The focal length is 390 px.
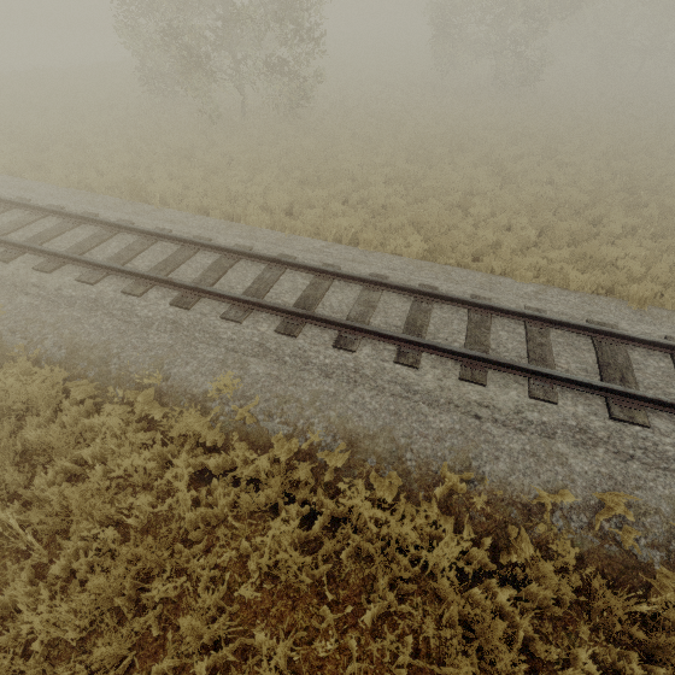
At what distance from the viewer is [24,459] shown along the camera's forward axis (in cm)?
566

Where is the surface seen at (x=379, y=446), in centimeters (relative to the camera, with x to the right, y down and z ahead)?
(60, 156, 547)

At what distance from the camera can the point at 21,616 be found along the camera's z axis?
402 cm

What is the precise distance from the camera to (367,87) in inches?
1041

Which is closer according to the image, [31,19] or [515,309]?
[515,309]

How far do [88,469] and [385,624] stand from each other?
4.47 meters

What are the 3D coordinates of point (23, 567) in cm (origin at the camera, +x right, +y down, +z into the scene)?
(-367, 269, 455)

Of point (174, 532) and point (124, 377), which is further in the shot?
point (124, 377)

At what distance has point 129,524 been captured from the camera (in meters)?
5.02

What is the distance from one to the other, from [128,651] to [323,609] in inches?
76.5

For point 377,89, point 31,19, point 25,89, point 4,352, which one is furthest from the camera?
point 31,19

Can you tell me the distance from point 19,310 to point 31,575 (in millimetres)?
4977

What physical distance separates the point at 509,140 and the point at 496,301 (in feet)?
48.2

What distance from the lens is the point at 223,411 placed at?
591 centimetres

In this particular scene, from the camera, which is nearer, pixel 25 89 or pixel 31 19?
pixel 25 89

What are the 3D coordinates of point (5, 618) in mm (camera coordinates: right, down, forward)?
(-3624, 3081, 4239)

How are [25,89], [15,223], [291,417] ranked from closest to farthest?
[291,417]
[15,223]
[25,89]

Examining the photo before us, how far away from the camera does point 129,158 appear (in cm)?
1358

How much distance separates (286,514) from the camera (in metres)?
5.06

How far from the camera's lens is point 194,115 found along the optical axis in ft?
60.7

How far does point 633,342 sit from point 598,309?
135cm

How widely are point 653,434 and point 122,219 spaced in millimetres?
11647
